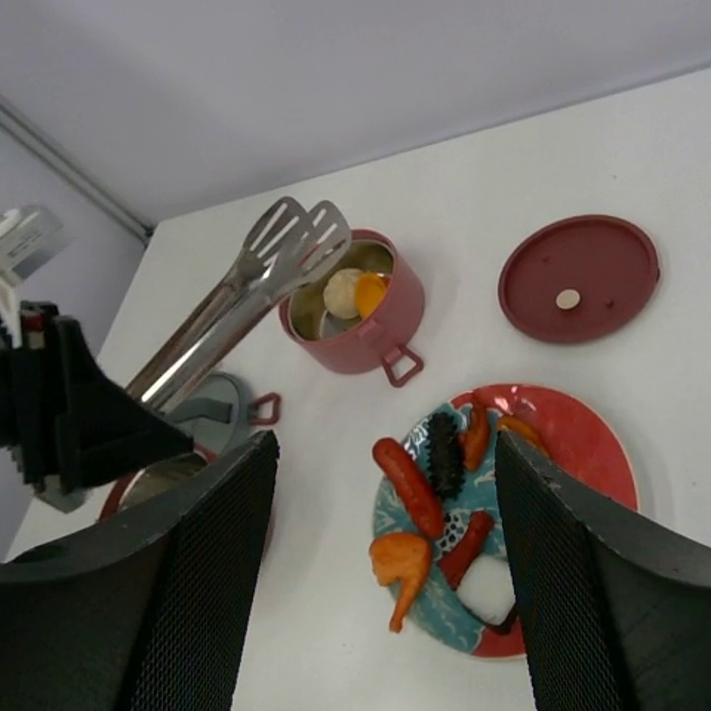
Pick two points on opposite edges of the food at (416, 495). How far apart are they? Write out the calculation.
Physical size ≈ 9.1 cm
Edge pixels: (382, 440), (441, 534)
Apparent size = sqrt((441 - 382)^2 + (534 - 440)^2) = 111 px
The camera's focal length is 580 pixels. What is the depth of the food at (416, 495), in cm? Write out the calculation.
Depth = focal length * physical size / apparent size = 580 * 9.1 / 111 = 47.5 cm
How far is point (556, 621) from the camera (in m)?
0.094
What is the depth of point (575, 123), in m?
0.653
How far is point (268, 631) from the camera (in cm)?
51.5
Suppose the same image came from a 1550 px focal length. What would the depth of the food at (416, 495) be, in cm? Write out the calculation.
Depth = focal length * physical size / apparent size = 1550 * 9.1 / 111 = 127.1 cm
